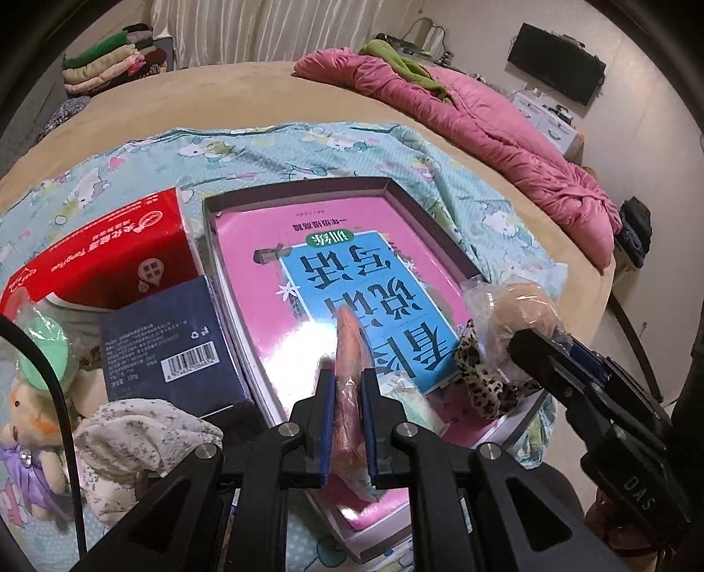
If I'm looking through this camera, how far away is the dark blue box at pixel (x=172, y=343)? No need to be exact. 4 inches
Say whether the floral cloth at pixel (x=137, y=431) sits closer to the lens than the spot at (x=152, y=159) does. Answer yes or no. yes
How far away does the pink-lined tray at pixel (x=308, y=194) sit from the point where this was shot? No need to be exact. 11 inches
How much farther away does the spot at (x=486, y=126) sit than the spot at (x=489, y=512)? No need to be exact. 21 inches
Tell me the distance from the viewpoint to the salmon-pink soft pack at pixel (x=349, y=352). No need to be exact. 5 inches
Check the photo: how much farther is the spot at (x=312, y=140) than the spot at (x=481, y=394)? No need to be exact. 9 inches
How much further from the camera does the spot at (x=397, y=234) appear to be than the spot at (x=265, y=346)? No need to be exact. 4 inches
